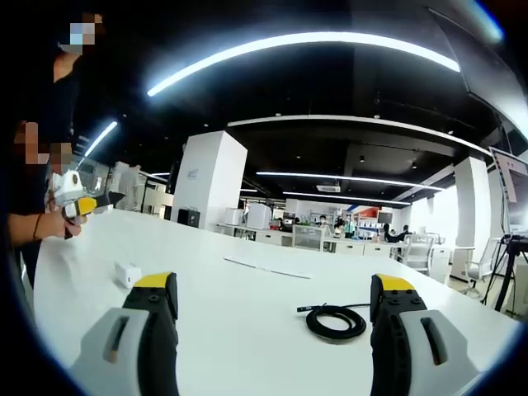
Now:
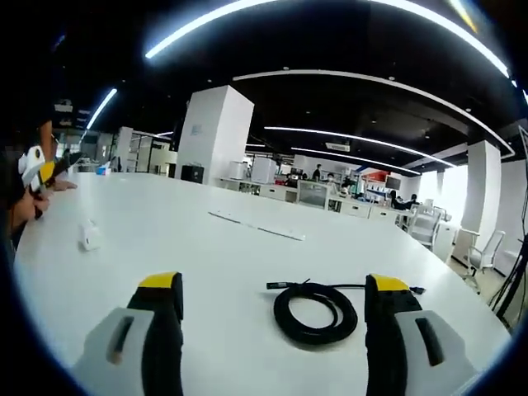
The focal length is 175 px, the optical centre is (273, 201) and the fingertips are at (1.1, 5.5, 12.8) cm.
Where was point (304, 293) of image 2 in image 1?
[325, 312]
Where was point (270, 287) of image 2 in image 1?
[300, 310]
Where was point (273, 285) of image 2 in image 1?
[302, 308]
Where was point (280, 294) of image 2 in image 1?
[308, 315]
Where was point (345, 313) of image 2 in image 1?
[357, 323]
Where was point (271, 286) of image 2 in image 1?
[301, 309]
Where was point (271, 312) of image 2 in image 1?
[305, 326]
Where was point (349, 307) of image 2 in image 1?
[359, 319]
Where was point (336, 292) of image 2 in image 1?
[348, 310]
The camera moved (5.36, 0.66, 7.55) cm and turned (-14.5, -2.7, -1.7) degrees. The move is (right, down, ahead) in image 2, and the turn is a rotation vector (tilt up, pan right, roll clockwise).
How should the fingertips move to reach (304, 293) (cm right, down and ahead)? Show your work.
Same point in image 1: (325, 312)
Lens distortion: too large to triangulate
Depth by eye ≈ 19.2 cm
Right of the camera ≈ 3.7 cm
Down from the camera ≈ 11.2 cm
Offset = (right, down, depth) − fingertips = (3.7, 11.2, 19.2) − (1.1, 5.5, 12.8) = (2.6, 5.7, 6.4) cm
Between the fingers? no
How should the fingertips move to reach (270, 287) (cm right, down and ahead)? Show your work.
Same point in image 1: (300, 310)
Lens distortion: too large to triangulate
Depth by eye ≈ 18.6 cm
Right of the camera ≈ -0.4 cm
Down from the camera ≈ 10.0 cm
Offset = (right, down, depth) − fingertips = (-0.4, 10.0, 18.6) − (1.1, 5.5, 12.8) = (-1.5, 4.5, 5.8) cm
Between the fingers? no
